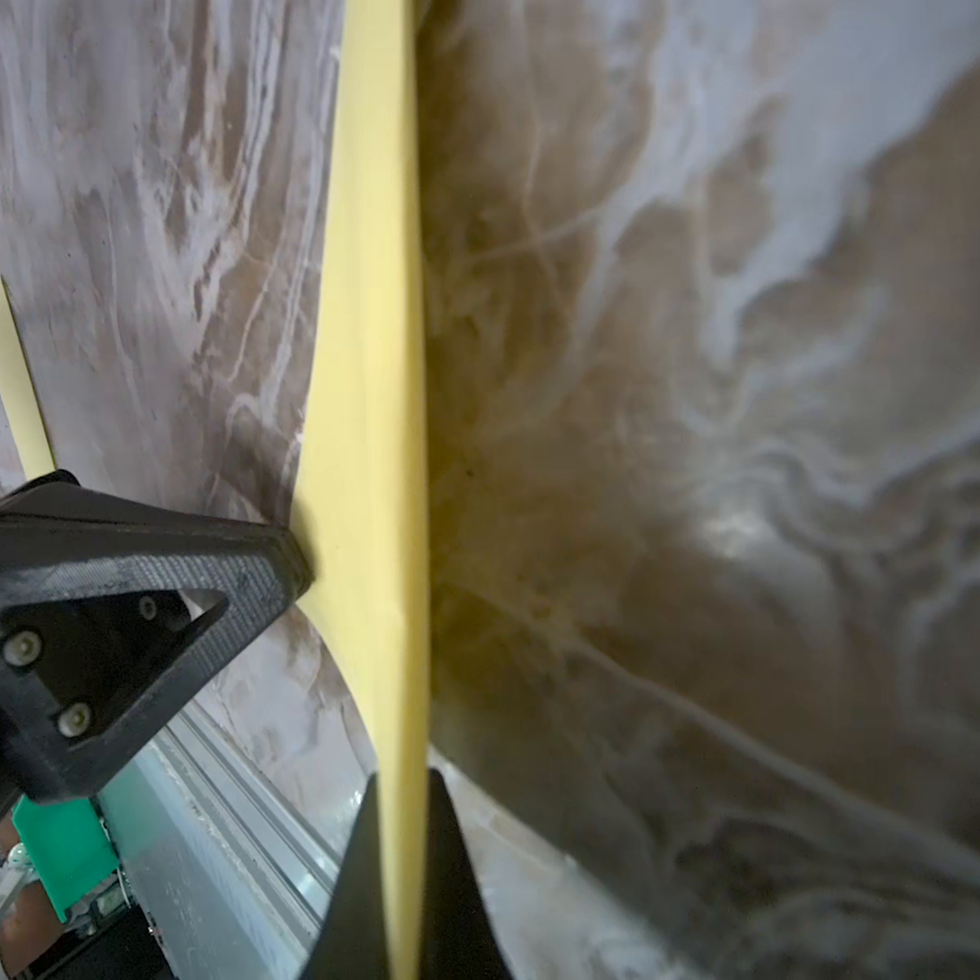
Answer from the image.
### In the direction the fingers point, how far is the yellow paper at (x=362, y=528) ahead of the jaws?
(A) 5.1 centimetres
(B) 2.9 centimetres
B

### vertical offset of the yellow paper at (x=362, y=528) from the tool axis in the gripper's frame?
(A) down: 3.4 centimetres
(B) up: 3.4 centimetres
B

